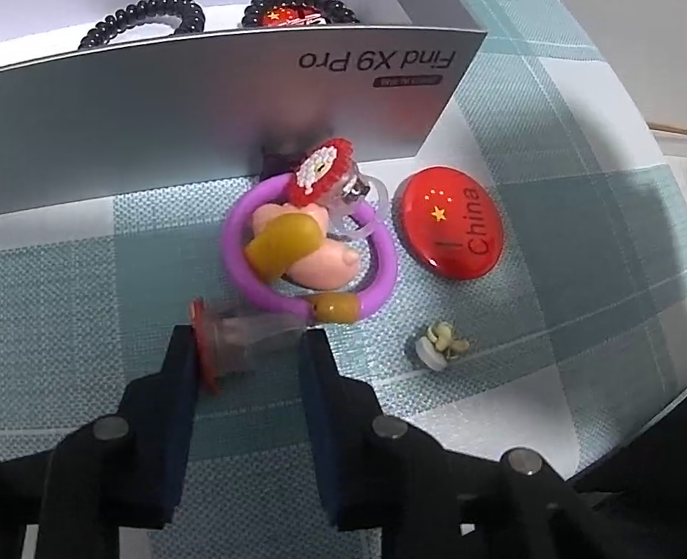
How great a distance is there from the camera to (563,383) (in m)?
0.149

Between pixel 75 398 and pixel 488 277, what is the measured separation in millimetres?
138

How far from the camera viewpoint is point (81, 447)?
66 millimetres

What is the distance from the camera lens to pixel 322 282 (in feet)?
0.418

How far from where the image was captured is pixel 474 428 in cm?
13.6

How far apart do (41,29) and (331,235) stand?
0.157 m

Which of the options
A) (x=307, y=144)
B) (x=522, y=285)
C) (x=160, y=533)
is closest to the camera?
(x=160, y=533)

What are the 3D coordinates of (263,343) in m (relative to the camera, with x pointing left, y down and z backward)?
(0.021, 0.017, -0.117)

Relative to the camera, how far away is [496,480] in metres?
0.076

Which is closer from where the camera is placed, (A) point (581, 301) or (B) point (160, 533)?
(B) point (160, 533)

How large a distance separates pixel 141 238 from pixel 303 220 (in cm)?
5.3

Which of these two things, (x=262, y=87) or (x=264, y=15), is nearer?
(x=262, y=87)

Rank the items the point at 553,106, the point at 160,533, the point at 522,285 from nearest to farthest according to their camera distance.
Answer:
the point at 160,533, the point at 522,285, the point at 553,106

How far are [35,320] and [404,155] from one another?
138 mm

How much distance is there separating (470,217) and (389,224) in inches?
1.16

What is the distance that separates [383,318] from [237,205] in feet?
0.185

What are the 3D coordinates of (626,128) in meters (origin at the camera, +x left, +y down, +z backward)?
(-0.169, -0.078, -0.214)

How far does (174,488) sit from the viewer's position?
70mm

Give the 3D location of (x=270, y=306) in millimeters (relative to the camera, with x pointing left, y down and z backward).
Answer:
(20, 7, -122)

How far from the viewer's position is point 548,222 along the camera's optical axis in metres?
0.172

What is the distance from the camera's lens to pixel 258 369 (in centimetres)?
12.5

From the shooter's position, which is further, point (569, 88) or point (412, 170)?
point (569, 88)

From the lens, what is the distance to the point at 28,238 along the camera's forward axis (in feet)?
0.387
